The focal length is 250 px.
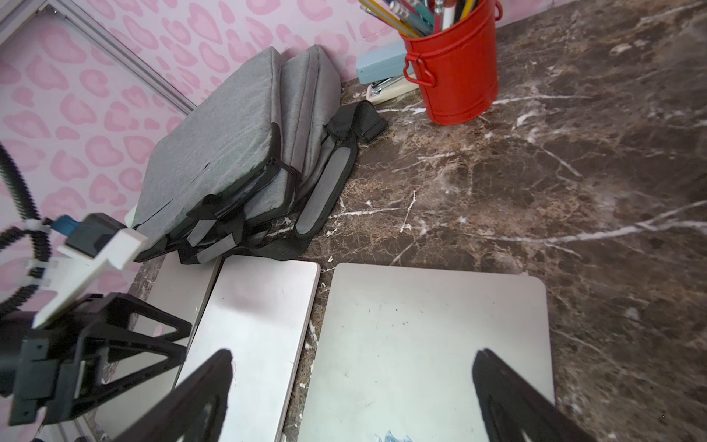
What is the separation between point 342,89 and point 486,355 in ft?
1.682

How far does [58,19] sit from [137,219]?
480mm

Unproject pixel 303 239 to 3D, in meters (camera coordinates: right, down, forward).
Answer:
(-0.072, 0.025, 0.377)

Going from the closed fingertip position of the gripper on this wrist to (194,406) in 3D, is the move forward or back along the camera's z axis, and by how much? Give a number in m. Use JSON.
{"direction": "back", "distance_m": 0.022}

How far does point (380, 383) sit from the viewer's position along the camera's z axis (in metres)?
0.250

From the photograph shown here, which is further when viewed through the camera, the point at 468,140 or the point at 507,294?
the point at 468,140

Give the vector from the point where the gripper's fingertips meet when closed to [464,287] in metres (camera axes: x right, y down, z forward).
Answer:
(0.111, 0.010, 0.149)

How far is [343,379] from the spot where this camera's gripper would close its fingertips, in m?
0.205

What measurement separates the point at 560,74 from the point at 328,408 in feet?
1.429

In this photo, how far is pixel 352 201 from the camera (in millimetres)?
367

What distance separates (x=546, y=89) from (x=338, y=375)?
38.5 cm

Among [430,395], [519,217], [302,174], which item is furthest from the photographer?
[302,174]

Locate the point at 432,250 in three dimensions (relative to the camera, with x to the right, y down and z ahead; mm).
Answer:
(92, 30, 277)

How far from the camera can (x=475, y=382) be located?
3.70 inches

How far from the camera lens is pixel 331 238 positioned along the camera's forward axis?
1.175 feet

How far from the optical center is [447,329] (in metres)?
0.238

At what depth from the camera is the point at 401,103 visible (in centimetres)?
39.9

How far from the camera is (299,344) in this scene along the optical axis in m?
0.307

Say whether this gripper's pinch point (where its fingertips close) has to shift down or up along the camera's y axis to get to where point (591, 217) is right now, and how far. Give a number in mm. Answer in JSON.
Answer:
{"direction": "up", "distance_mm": 54}

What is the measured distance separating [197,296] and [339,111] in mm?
385

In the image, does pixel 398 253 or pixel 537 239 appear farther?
pixel 398 253

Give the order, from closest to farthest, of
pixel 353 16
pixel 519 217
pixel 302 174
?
pixel 519 217
pixel 302 174
pixel 353 16

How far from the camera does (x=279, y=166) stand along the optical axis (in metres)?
0.358

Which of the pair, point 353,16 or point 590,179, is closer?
point 590,179

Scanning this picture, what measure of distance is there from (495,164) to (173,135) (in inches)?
25.76

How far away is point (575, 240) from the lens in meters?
0.217

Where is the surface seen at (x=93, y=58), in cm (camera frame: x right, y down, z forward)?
(-63.5, -37.7, 61.0)
